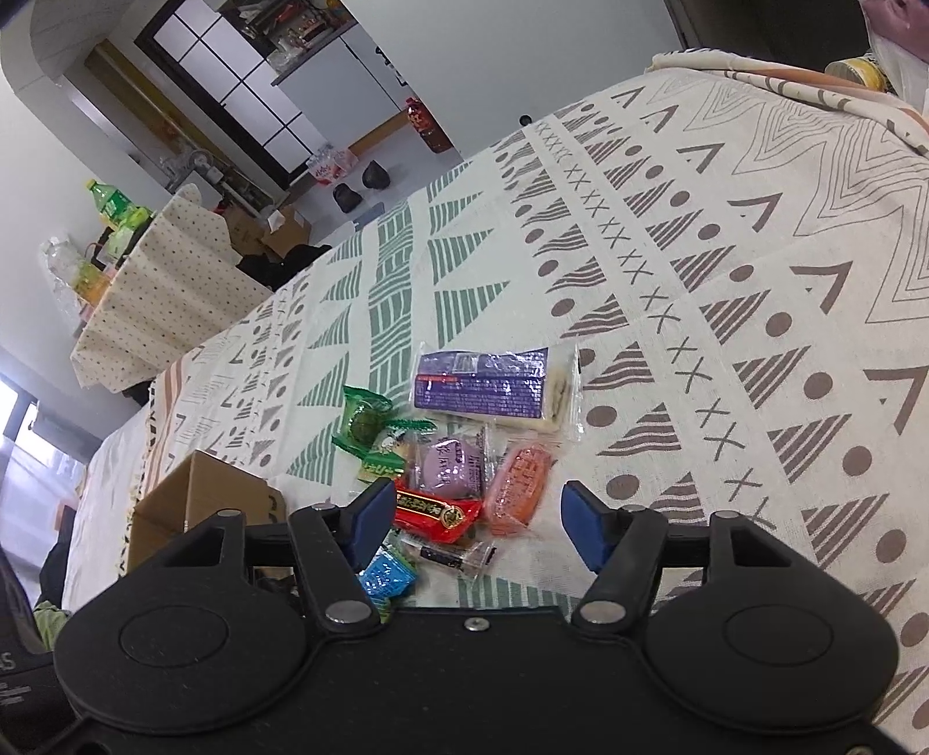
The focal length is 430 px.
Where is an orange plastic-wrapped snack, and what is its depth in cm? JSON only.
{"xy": [517, 486], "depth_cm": 23.2}
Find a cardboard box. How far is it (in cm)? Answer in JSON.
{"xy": [201, 486], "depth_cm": 27.0}
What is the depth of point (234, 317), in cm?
91.7
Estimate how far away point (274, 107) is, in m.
2.429
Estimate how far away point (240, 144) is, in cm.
259.5
